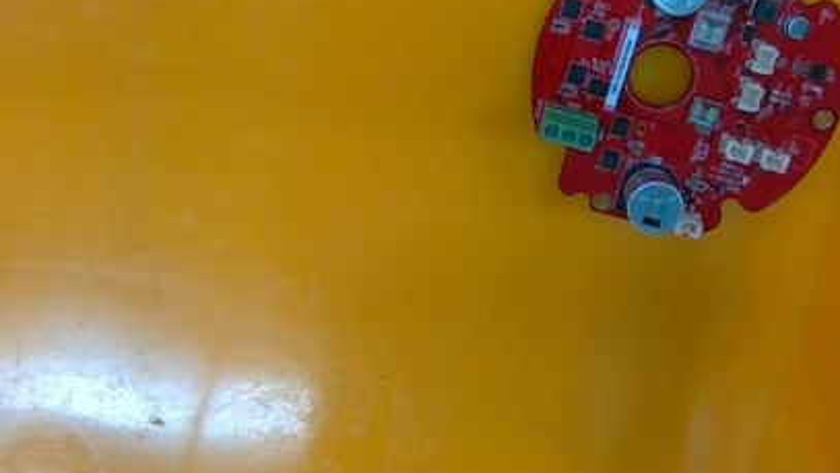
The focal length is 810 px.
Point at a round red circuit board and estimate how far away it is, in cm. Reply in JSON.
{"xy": [764, 91], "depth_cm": 23.0}
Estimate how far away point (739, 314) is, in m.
0.28
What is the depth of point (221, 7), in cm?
22.8
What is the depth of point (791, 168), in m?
0.24
